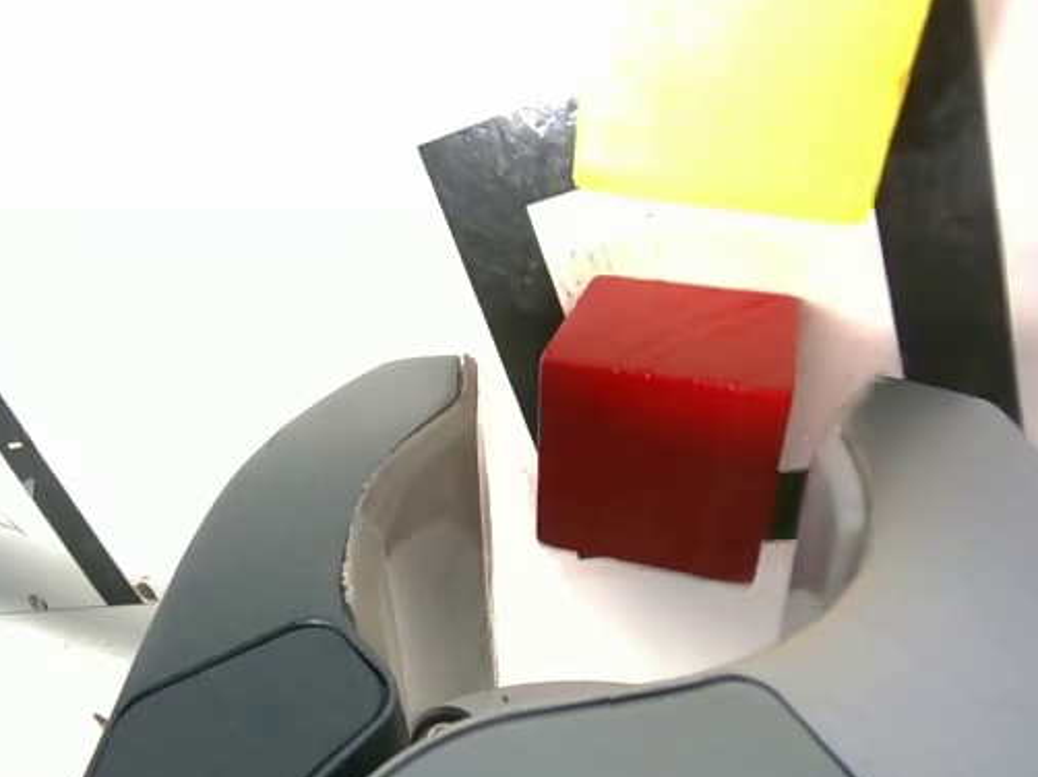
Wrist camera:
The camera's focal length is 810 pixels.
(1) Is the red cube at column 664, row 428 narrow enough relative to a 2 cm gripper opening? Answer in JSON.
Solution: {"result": false}
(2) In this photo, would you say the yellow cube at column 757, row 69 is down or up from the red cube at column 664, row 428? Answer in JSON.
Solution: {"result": "up"}
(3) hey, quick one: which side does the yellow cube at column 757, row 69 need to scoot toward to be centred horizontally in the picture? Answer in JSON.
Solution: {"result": "left"}
